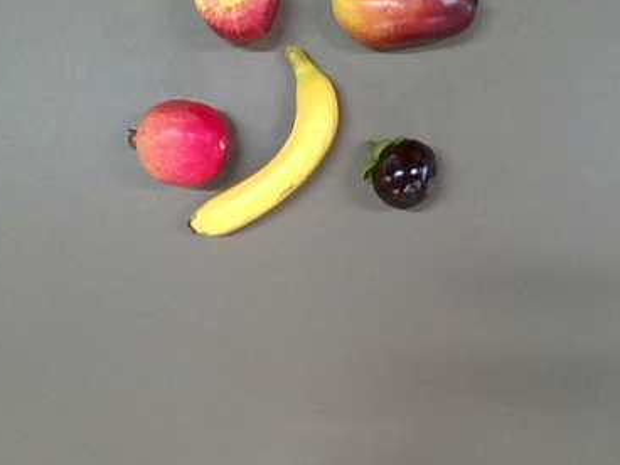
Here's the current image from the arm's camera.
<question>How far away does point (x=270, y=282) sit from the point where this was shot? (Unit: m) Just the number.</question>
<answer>0.636</answer>
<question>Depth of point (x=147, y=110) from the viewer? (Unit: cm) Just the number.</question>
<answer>63.0</answer>
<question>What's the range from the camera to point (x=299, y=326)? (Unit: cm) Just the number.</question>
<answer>63.8</answer>
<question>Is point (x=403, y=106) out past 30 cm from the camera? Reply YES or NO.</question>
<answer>YES</answer>
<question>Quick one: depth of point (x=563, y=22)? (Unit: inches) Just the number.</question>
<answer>23.4</answer>
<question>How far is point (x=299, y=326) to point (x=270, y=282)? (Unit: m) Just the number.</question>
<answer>0.051</answer>
